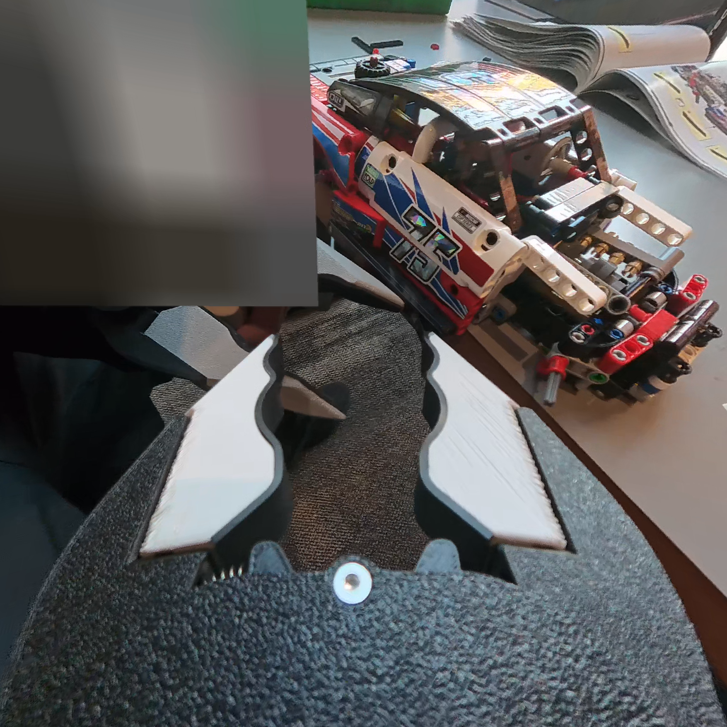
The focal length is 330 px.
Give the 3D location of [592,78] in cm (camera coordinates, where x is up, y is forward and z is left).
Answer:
(30.1, 36.6, -24.2)

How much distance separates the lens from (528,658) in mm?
44

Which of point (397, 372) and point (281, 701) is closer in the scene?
point (281, 701)

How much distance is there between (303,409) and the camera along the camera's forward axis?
0.483 feet

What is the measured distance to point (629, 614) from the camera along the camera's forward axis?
0.172 ft

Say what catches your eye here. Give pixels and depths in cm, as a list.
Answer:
- open instruction booklet (667,96): 33.5 cm
- lego car (496,212): 15.0 cm
- grey table (646,466): 13.6 cm

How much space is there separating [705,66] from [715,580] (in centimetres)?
52.8

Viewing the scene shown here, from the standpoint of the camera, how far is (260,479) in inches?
2.80

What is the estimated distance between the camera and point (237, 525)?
6.3cm

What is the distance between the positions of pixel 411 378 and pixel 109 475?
0.796m

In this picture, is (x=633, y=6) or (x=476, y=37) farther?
(x=633, y=6)

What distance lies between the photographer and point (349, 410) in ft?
2.887

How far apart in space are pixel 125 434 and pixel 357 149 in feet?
0.818

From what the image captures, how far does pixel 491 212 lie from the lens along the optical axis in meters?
0.150

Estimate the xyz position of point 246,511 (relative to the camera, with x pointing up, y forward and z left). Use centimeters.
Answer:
(-2.9, 6.5, 2.3)

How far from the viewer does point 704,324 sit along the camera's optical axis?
14.7cm

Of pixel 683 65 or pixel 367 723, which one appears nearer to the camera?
pixel 367 723

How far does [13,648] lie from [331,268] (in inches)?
8.74
